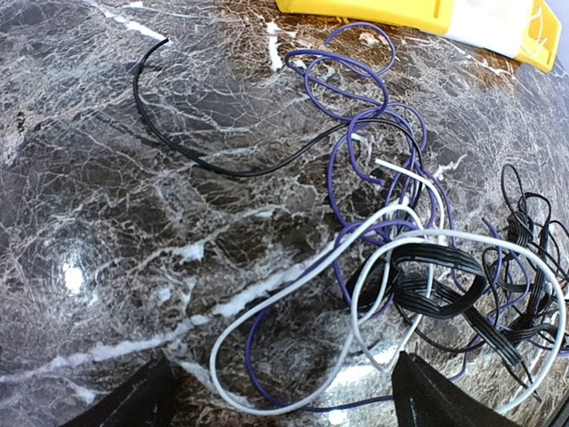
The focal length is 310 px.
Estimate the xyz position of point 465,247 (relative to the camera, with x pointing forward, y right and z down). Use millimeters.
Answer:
(152, 108, 19)

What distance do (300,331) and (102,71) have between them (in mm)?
144

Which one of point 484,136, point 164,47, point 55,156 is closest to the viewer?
point 55,156

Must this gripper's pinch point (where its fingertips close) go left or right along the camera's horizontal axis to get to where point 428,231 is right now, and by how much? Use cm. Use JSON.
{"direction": "right", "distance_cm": 4.7}

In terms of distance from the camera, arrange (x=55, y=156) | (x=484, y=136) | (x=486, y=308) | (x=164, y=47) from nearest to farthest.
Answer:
(x=55, y=156)
(x=164, y=47)
(x=486, y=308)
(x=484, y=136)

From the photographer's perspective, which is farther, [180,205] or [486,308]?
[486,308]

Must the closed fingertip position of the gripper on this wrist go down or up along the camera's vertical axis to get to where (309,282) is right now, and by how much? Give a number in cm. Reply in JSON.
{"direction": "up", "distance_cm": 2.7}

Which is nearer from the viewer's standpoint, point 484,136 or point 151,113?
point 151,113

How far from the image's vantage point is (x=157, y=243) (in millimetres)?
107

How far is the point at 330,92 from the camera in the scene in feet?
0.485

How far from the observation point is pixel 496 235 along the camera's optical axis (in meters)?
0.155

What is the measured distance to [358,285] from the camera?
94 mm

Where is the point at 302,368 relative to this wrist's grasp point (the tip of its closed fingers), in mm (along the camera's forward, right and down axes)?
(19, 8, 7)

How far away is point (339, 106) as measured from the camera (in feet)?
0.483

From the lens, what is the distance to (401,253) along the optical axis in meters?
0.105

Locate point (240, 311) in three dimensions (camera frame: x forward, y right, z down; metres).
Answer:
(0.110, -0.014, 0.036)

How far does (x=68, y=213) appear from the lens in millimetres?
99

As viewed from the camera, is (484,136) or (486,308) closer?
(486,308)

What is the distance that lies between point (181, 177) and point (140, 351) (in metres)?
0.068

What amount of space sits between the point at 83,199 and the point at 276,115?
0.300 feet

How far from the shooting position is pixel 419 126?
16.2cm

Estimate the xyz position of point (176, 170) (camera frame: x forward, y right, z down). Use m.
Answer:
(0.116, -0.040, -0.018)

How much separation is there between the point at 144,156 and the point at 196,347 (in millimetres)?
77

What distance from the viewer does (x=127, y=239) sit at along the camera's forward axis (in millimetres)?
104

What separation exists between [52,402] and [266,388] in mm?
86

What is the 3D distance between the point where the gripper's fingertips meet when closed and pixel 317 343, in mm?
27

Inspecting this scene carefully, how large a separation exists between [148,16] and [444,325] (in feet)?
0.740
